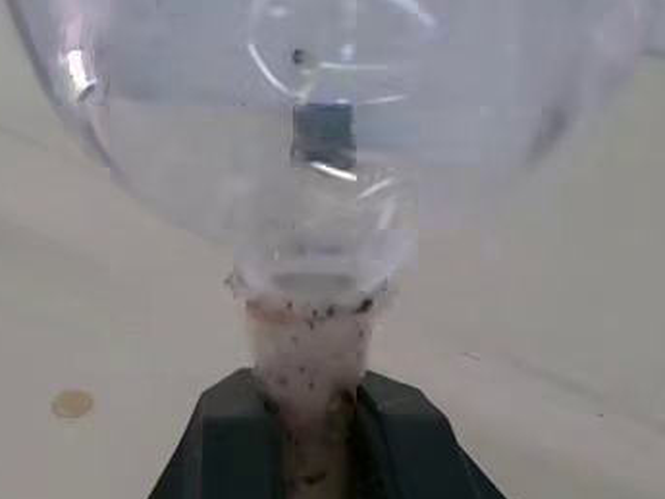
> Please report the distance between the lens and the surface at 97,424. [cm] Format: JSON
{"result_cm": 18.3}
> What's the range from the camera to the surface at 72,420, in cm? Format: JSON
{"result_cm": 18.3}
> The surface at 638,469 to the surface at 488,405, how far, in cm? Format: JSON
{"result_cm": 3.9}
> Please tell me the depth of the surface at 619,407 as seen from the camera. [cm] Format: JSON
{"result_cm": 21.4}
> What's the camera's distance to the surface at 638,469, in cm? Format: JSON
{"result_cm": 19.3}
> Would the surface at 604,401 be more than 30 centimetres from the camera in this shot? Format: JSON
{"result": false}
